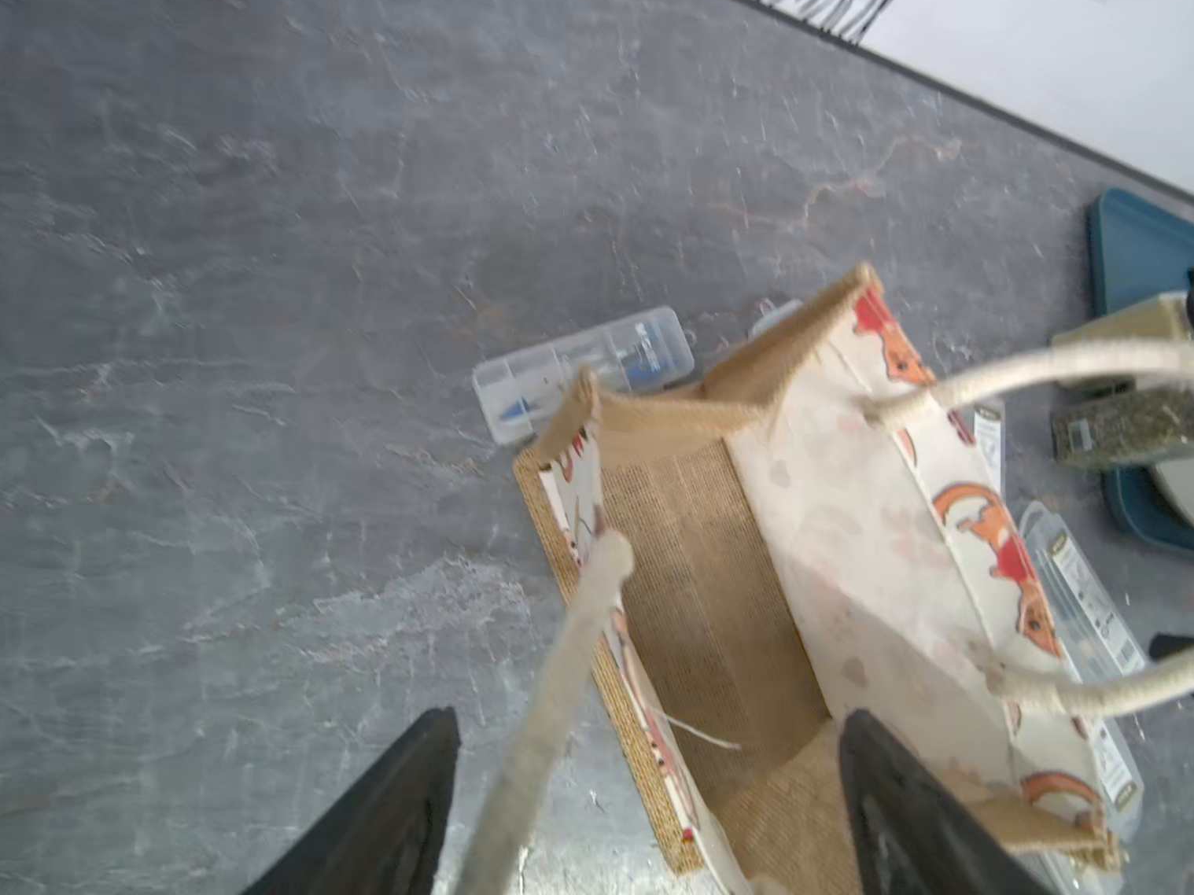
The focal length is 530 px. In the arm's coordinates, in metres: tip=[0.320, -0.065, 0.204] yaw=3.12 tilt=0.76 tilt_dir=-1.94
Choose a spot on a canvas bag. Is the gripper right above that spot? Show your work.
Canvas bag: at (834, 585)
Spot straight below the gripper: (533, 619)
Gap right in the picture: about 0.147 m
Gap up in the picture: about 0.016 m
Picture right, in the arm's axes = (cos(yaw), sin(yaw)) = (cos(3.12), sin(3.12)) = (-1.000, 0.022)
Picture up, in the arm's axes = (-sin(yaw), cos(yaw)) = (-0.022, -1.000)
Move = gap right * picture right + gap up * picture up = 0.147 * (-1.000, 0.022) + 0.016 * (-0.022, -1.000) = (-0.147, -0.013) m
Goal = tip + move = (0.320, -0.065) + (-0.147, -0.013) = (0.173, -0.078) m
Length of the move = sqrt((-0.147)^2 + (-0.013)^2) = 0.148 m
Lined up (within 0.02 m)? 0.148 >= 0.02, so no
